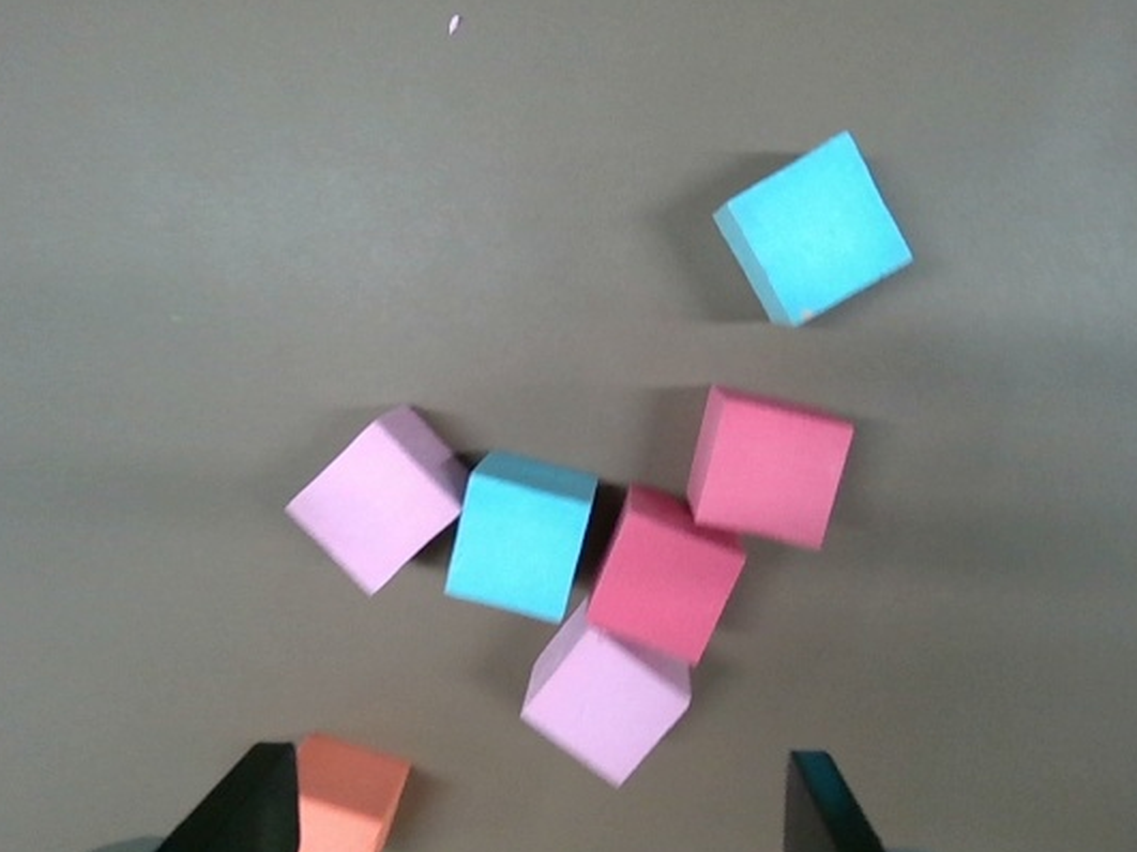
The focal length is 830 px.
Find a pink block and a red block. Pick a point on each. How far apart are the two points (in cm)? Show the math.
Pink block: at (386, 497), depth: about 39.4 cm
Red block: at (666, 579), depth: about 39.8 cm
Offset in the image plane: about 13.9 cm
Depth offset = 39.8 - 39.4 = 0.4 cm
Total distance = sqrt(offset in the image plane^2 + depth offset^2) = sqrt(13.9^2 + 0.4^2) = 13.9 cm
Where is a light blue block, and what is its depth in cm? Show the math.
Position in the image: (814, 236)
Opposite edges: (779, 171), (849, 296)
Apparent size = sqrt((849 - 779)^2 + (296 - 171)^2) = 143 px
Actual size: about 6.2 cm
Distance = focal length * actual size / apparent size = 830 * 6.2 / 143 = 36.0 cm
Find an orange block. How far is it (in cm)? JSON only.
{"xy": [347, 782], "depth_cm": 45.8}
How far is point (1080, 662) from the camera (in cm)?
46.1
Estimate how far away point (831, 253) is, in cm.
36.0
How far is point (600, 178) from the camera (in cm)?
41.2
